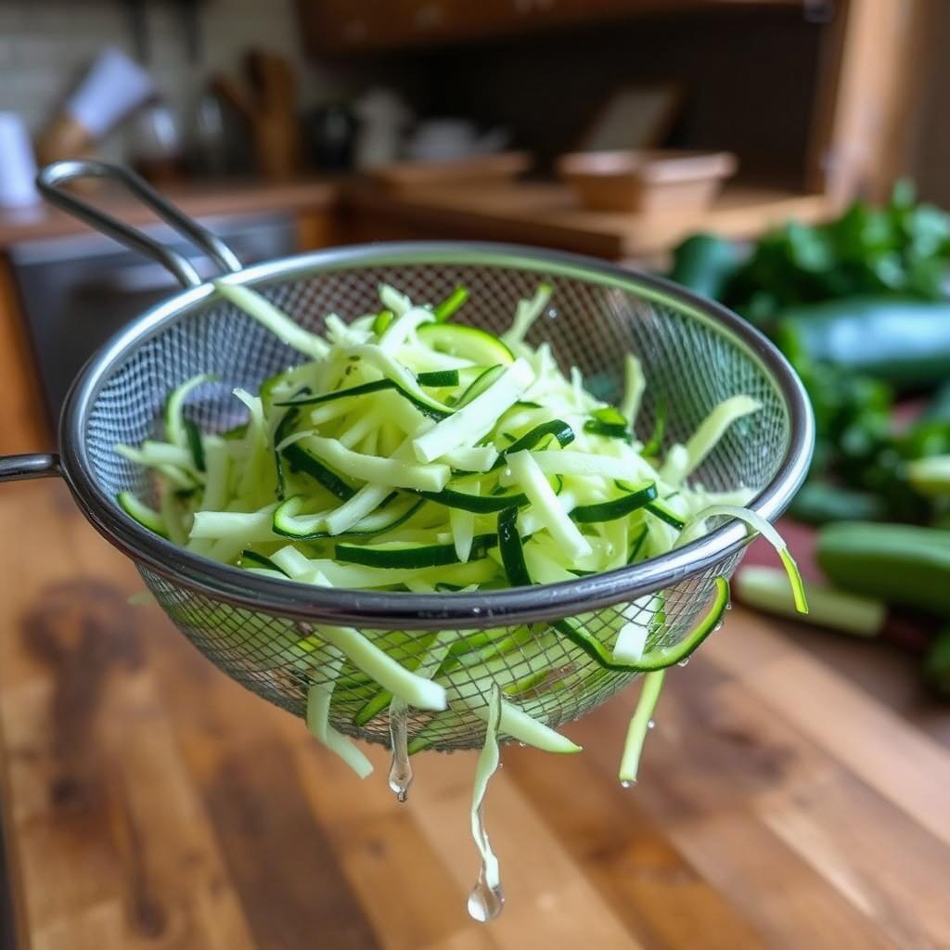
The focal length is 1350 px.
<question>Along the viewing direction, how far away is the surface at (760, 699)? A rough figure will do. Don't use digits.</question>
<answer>Four hundred sixty-one millimetres</answer>
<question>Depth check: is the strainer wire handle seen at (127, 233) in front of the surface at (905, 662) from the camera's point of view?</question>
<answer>Yep</answer>
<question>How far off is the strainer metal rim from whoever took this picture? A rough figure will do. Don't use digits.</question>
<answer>Two hundred ninety-six millimetres</answer>
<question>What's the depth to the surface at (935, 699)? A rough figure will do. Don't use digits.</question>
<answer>Four hundred fifty-nine millimetres</answer>
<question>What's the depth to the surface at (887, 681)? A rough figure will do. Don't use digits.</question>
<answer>Four hundred seventy-one millimetres</answer>
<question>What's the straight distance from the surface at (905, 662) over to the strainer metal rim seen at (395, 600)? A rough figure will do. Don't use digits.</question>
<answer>Two hundred fifty-four millimetres</answer>
